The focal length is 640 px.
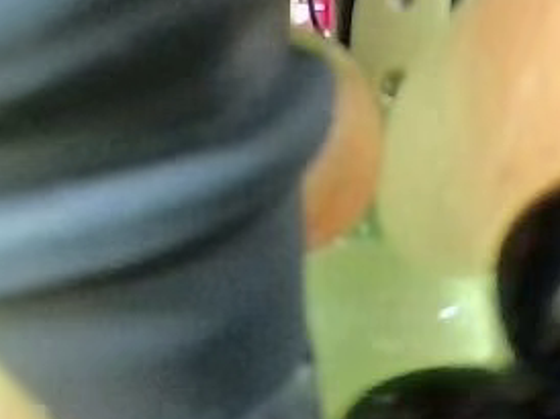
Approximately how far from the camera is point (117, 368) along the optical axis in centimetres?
6.8

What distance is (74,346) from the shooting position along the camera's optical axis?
6.7 cm

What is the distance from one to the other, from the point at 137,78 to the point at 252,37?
0.012 m

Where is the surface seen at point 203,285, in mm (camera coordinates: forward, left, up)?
(67, 8, -8)

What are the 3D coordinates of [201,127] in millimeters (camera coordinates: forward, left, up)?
(63, 7, 7)

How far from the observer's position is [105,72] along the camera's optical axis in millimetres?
56

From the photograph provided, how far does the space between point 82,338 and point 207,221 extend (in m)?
0.018

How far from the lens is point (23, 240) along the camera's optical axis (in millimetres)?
61

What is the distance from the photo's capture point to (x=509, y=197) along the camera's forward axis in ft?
0.381

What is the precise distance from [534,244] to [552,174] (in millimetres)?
43

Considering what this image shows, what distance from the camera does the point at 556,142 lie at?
11.1cm

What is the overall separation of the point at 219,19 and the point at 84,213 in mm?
21

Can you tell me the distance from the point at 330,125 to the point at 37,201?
1.25 inches

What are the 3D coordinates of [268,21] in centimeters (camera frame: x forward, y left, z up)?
(6.6, 0.1, 1.7)

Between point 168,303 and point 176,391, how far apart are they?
0.037 feet

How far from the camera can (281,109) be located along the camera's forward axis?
0.068 meters

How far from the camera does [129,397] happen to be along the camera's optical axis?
0.070m

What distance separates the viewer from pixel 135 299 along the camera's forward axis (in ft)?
0.213
